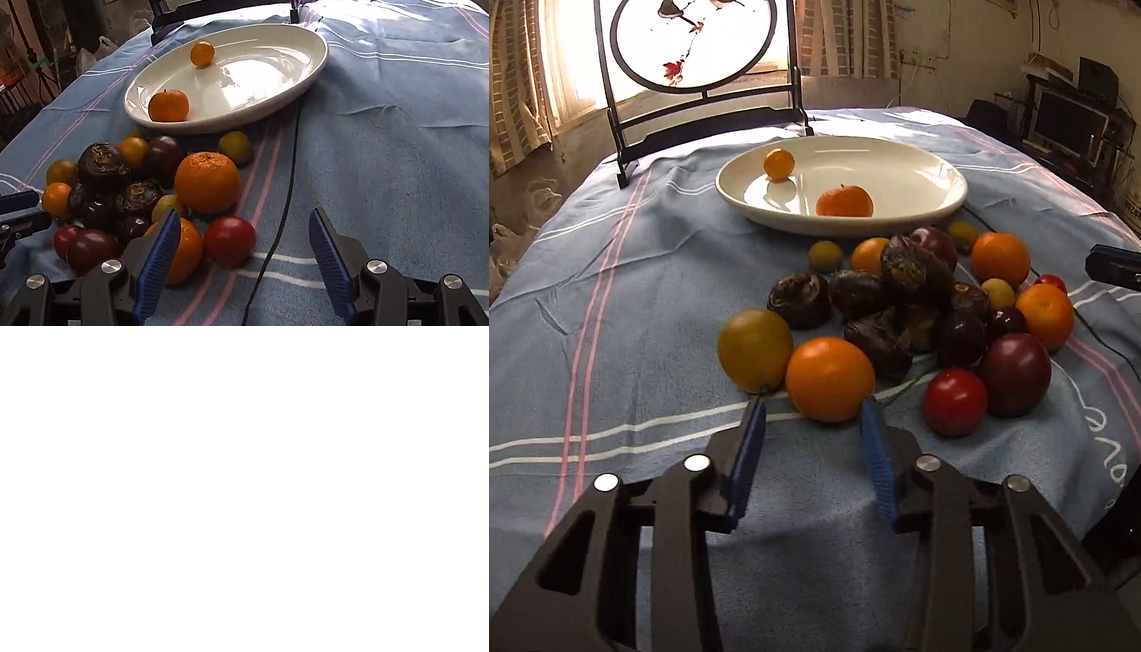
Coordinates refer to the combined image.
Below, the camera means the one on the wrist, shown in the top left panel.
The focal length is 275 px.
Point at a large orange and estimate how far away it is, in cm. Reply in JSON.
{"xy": [208, 182], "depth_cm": 17.3}
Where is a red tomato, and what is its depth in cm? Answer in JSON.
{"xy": [229, 239], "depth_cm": 15.0}
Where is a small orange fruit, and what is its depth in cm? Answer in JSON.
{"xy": [202, 54], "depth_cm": 38.1}
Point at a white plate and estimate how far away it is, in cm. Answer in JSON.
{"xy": [289, 54], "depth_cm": 34.8}
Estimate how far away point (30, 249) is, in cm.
17.6
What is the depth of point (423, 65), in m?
0.288
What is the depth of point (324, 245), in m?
0.095
